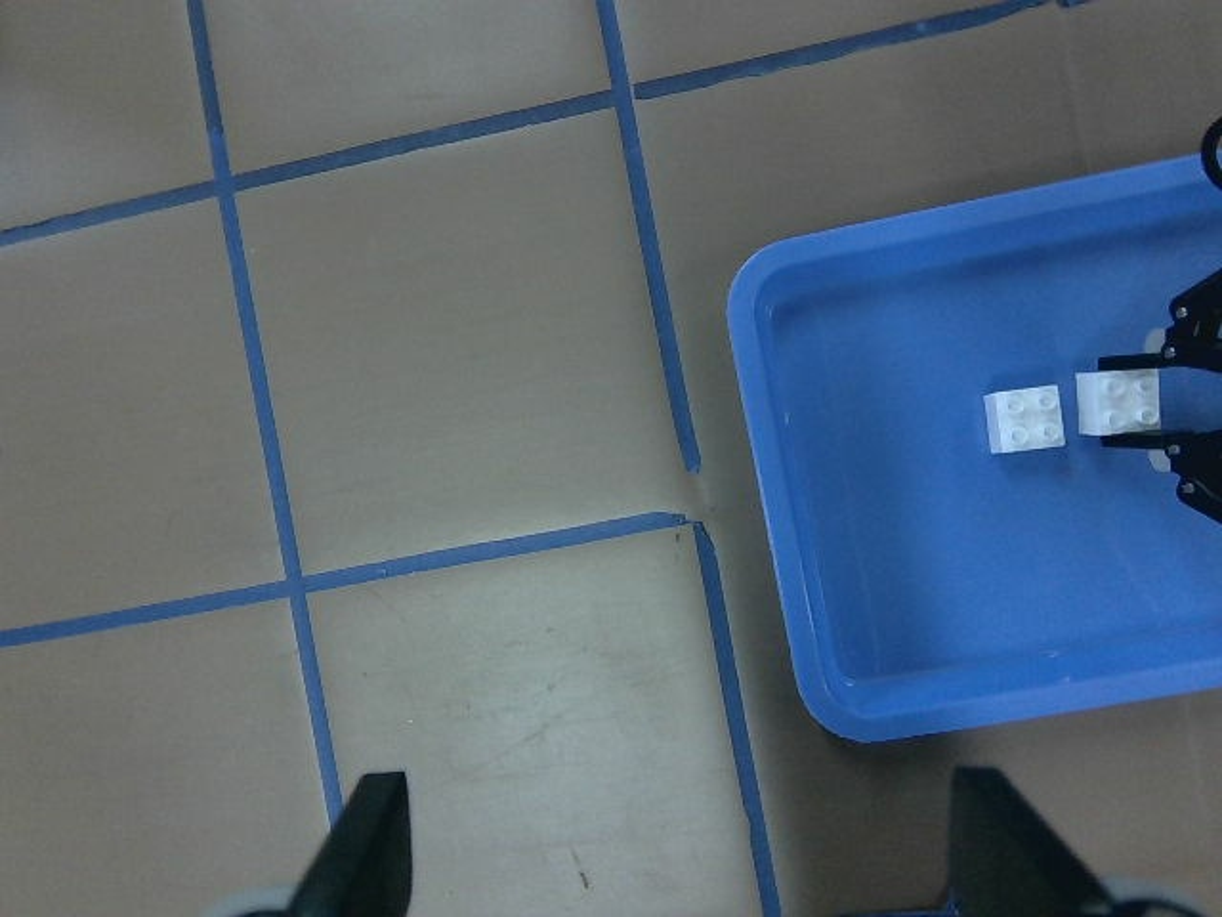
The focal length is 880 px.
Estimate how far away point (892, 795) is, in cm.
49.0
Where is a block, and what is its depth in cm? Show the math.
Location: (1024, 415)
Opposite edges: (988, 423), (1060, 415)
Size in pixels = sqrt((1060 - 988)^2 + (423 - 415)^2) = 72 px
Actual size ≈ 3.6 cm
Distance = focal length * actual size / size in pixels = 880 * 3.6 / 72 = 44.0 cm
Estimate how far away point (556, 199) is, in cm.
50.7
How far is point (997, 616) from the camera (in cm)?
48.5
